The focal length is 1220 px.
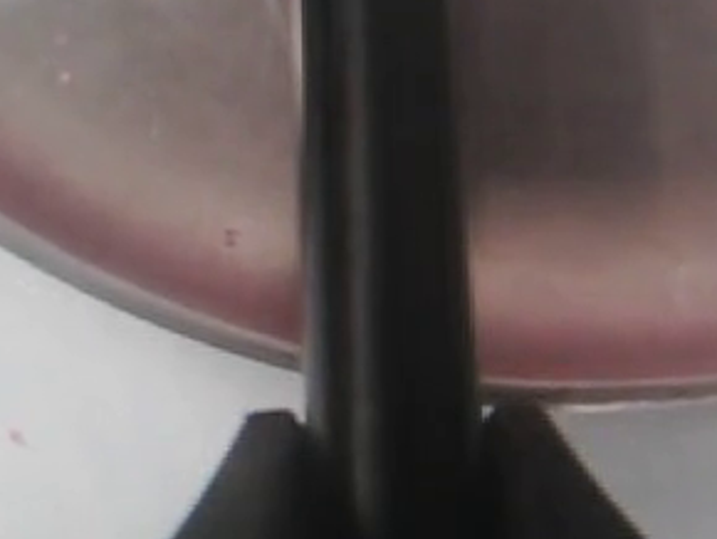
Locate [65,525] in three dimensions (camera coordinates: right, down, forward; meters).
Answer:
(-0.042, 0.037, 0.178)

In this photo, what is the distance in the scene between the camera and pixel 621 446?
0.530ft

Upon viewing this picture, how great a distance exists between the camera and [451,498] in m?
0.119

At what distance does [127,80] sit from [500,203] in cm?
5.0

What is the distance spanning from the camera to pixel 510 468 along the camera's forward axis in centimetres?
11.5

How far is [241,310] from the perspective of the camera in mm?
156

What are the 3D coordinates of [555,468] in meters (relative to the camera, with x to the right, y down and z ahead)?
(0.018, 0.018, 0.112)

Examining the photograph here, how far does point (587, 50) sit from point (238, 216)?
0.049 meters

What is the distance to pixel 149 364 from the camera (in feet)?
0.566

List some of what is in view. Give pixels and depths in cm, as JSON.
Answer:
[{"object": "black knife", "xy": [372, 82], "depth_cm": 12.6}]

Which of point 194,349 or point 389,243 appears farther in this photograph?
point 194,349

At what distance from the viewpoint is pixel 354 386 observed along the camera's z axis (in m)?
0.120

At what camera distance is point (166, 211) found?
6.20 inches

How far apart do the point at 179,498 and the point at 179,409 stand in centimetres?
1.3

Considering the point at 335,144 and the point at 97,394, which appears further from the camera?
the point at 97,394

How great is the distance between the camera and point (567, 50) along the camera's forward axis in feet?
0.488

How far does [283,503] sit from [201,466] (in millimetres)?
67
